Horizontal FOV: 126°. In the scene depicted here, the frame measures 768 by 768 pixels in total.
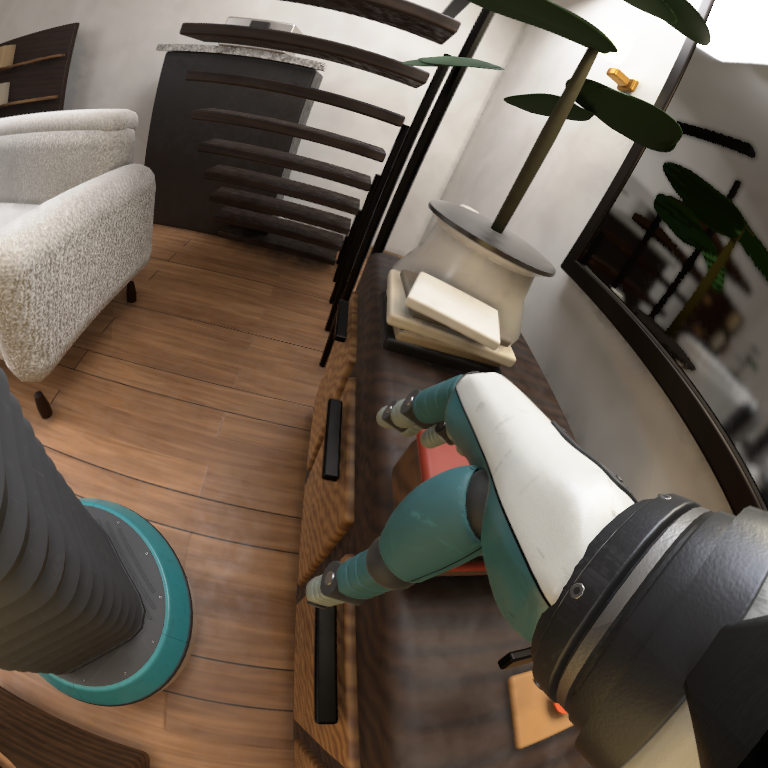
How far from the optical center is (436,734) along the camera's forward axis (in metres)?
0.221

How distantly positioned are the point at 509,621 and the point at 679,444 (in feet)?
2.626

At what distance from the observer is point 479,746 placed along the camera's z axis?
0.704ft

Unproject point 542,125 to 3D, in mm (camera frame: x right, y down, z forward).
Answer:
(791, -1290, 1277)

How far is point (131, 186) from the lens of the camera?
0.926 metres

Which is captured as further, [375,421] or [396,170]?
[396,170]

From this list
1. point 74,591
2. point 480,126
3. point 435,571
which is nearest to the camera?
point 435,571

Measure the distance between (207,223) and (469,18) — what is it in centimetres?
253.8

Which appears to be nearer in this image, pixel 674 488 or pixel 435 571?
pixel 435 571

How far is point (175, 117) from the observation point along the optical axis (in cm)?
157.0

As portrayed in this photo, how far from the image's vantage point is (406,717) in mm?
233

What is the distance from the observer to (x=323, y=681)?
32.0cm

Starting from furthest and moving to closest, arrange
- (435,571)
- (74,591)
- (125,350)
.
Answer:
(125,350)
(74,591)
(435,571)

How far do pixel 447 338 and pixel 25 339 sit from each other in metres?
1.149

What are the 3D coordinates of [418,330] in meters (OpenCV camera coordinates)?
(0.061, -0.094, 0.608)

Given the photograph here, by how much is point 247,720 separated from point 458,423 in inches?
42.62

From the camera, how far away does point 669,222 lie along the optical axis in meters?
0.606

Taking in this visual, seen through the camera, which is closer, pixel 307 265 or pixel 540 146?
pixel 540 146

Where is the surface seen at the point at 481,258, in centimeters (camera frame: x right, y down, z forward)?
(19.3, -24.9, 64.3)

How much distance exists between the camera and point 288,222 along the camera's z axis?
2152 millimetres

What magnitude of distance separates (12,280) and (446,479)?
1.094 m

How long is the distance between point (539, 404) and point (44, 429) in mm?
1636

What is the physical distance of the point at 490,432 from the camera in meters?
0.102
